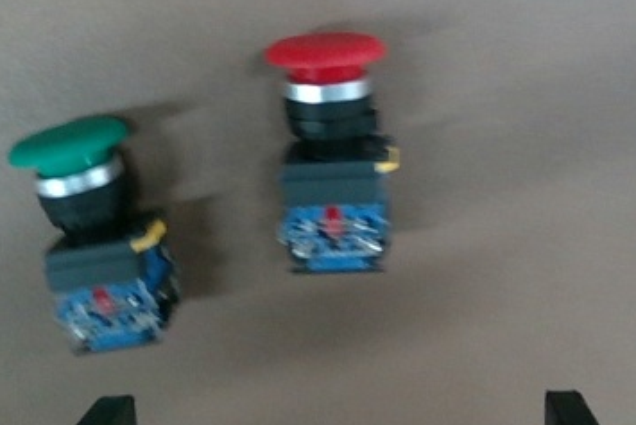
Query: Right or left — which way should the gripper go to line up with the green-capped button?
(a) right
(b) left
Result: b
Query: left or right: which way does the green-capped button go to reach the red cap at pixel (334, 56)?
(a) right
(b) left
Result: a
Query: In the wrist camera image, which vertical direction is the green-capped button from the red cap at pixel (334, 56)? Choose down or up.
(a) up
(b) down
Result: b
